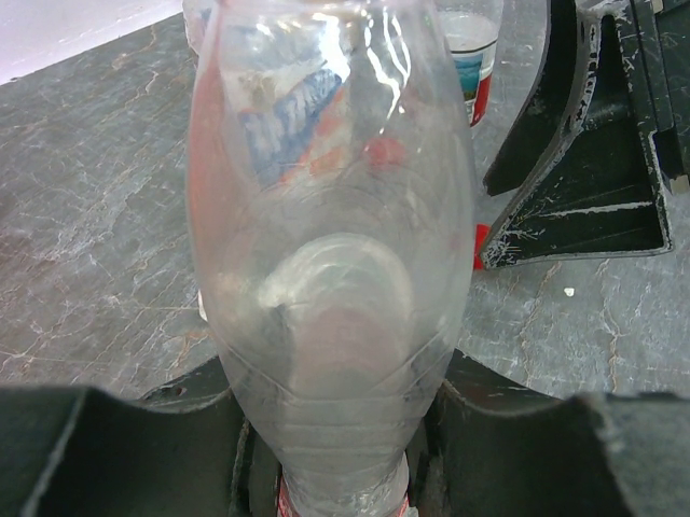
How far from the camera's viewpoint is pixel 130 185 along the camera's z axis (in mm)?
336

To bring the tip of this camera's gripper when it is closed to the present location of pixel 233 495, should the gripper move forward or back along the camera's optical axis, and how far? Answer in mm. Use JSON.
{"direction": "back", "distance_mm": 99}

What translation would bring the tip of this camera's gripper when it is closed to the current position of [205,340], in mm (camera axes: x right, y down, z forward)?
(-85, 29, 103)

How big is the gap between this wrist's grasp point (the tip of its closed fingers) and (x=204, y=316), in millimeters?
144

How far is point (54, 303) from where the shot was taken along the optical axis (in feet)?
0.887

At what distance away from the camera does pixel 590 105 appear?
153 mm

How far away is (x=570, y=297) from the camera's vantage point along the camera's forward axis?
0.265m

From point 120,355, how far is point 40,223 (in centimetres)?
14.4

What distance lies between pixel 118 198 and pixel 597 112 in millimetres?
324

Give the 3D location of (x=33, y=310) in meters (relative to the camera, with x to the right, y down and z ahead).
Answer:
(-0.203, 0.033, 0.267)

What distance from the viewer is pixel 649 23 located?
132mm

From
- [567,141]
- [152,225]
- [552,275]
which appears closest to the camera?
[567,141]

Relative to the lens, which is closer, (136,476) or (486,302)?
(136,476)

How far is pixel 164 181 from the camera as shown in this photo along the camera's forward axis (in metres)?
0.339

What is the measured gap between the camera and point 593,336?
0.249m

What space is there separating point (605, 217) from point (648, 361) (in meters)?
0.114

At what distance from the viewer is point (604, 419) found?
33 mm

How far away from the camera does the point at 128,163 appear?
1.158ft

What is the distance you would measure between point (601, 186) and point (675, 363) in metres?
0.136

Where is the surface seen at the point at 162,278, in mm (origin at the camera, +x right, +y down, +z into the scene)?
(-126, 13, 281)

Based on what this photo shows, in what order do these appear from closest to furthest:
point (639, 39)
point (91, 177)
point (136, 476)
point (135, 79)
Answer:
point (136, 476) → point (639, 39) → point (91, 177) → point (135, 79)

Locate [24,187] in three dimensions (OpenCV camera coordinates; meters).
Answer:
(-0.264, -0.058, 0.337)

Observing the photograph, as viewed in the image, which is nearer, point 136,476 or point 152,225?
point 136,476

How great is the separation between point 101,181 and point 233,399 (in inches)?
13.24

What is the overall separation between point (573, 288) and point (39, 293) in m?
0.348

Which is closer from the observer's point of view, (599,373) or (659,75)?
(659,75)

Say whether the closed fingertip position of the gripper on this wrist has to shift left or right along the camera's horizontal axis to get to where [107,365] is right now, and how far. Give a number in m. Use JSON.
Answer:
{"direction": "left", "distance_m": 0.140}
